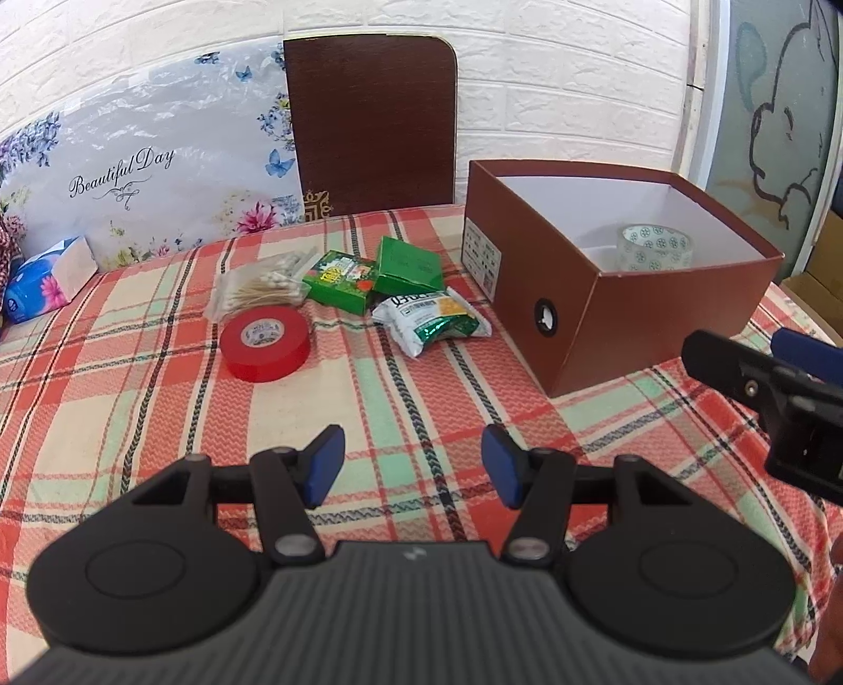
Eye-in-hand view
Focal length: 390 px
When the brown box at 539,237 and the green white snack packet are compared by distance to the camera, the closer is the brown box.
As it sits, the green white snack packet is 1 in tall.
